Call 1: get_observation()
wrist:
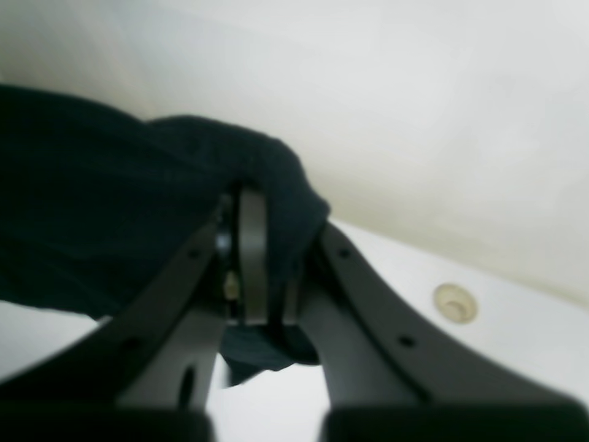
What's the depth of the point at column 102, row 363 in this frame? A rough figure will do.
Roughly 5 cm

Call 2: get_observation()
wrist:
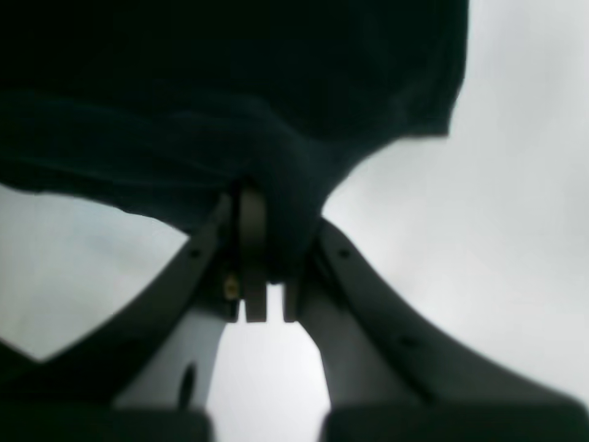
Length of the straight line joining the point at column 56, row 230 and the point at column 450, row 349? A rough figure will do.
Roughly 39 cm

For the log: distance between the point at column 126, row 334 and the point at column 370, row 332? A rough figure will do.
Roughly 4 cm

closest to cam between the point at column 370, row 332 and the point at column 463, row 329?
The point at column 370, row 332

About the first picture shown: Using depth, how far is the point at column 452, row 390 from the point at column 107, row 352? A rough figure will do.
Roughly 5 cm

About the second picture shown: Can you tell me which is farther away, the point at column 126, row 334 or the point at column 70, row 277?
The point at column 70, row 277

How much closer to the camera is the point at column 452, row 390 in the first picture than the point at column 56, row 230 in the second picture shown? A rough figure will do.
28 cm

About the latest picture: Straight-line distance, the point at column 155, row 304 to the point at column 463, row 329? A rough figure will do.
Roughly 25 cm

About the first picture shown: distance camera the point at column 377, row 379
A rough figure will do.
Roughly 6 cm

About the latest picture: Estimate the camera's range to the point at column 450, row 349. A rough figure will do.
Roughly 6 cm

